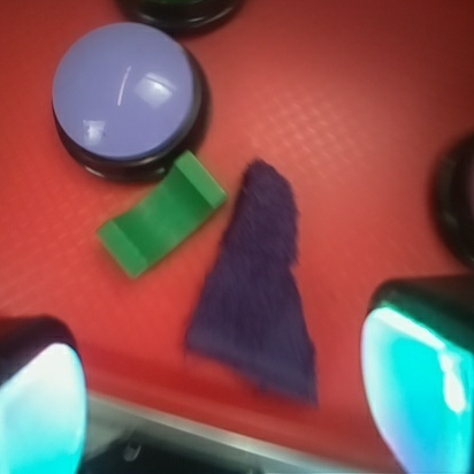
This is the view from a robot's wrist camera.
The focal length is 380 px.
<question>Let me know the depth of the green block at 146,232. [millimetres]</question>
<answer>193 millimetres.</answer>
<question>Tell me the distance from the viewpoint to the red tray. [millimetres]</question>
<answer>228 millimetres.</answer>
<question>Is the breadth of the green block at 146,232 smaller than 60 millimetres? Answer yes or no.</question>
<answer>Yes.</answer>
